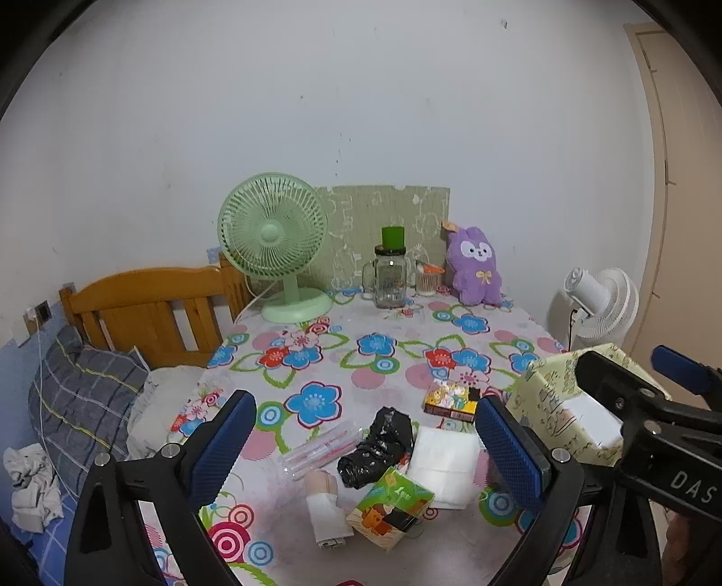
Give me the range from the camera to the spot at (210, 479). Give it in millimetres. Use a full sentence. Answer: Looking through the camera, the spot at (210, 479) is about 67 mm away.
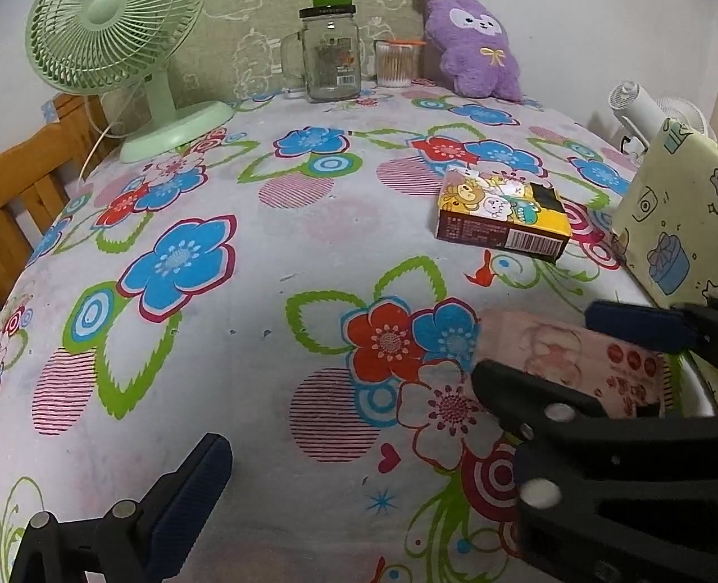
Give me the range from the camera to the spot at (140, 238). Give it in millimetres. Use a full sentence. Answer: Looking through the camera, the spot at (140, 238) is about 217 mm away.
